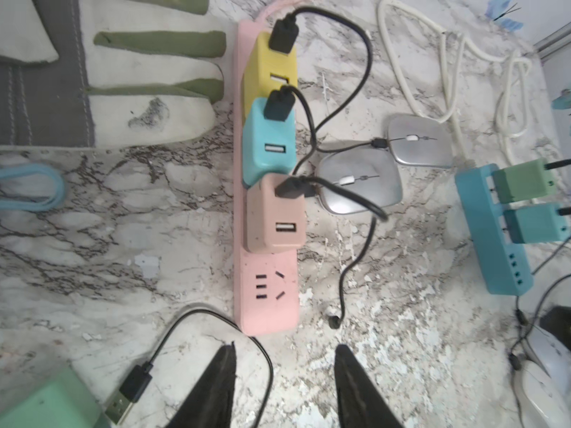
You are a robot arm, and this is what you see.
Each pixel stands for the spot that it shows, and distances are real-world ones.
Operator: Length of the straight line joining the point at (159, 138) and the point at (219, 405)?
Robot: 0.16 meters
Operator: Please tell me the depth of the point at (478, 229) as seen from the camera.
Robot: 0.32 meters
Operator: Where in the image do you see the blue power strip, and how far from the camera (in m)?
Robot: (490, 229), 0.31 meters
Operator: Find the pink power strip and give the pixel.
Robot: (266, 293)
